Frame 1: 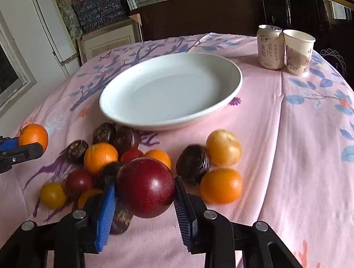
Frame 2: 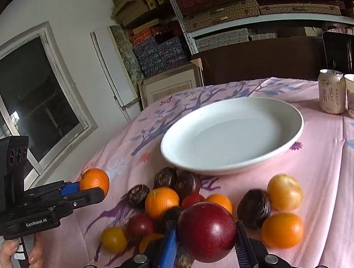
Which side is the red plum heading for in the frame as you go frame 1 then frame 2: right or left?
Right

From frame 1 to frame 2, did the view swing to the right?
No

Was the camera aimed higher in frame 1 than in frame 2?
No

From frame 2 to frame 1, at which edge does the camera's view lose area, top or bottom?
Top

